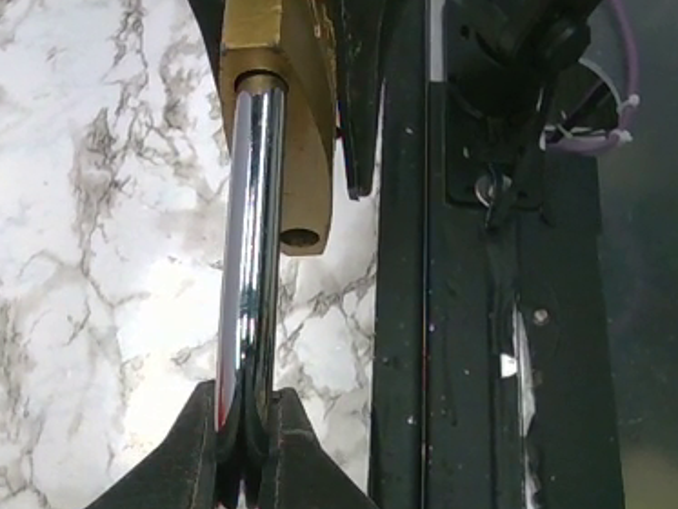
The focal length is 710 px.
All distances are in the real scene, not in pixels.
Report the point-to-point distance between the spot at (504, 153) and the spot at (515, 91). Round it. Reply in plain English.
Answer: It's about 4 cm.
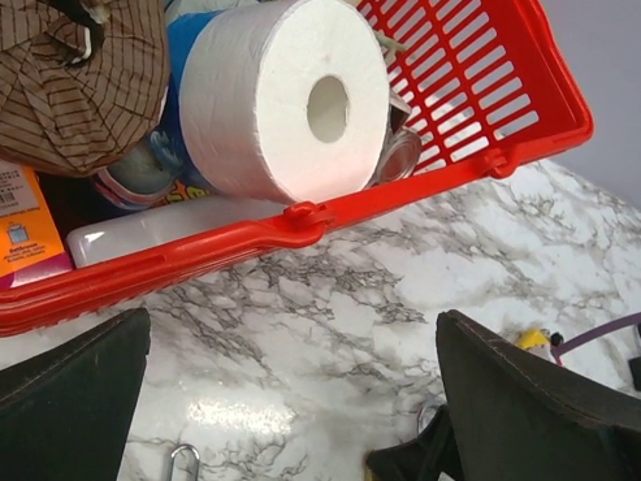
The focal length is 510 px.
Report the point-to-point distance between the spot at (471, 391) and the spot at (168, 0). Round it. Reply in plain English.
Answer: It's about 31 cm.
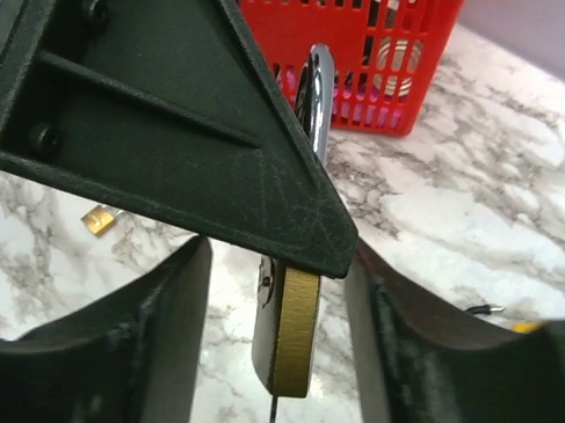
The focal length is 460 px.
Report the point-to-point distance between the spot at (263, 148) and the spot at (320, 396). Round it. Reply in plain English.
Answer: It's about 35 cm.
